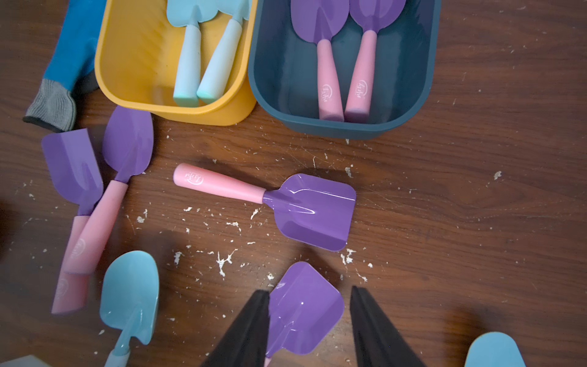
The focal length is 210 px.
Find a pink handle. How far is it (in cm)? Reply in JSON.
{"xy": [192, 177], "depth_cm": 23.4}
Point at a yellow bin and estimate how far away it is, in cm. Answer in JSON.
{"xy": [139, 43], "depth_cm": 25.2}
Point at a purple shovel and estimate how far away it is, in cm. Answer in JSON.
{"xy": [319, 17], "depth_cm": 25.1}
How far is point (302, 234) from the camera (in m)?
0.230
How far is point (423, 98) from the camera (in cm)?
18.0
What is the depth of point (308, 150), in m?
0.255
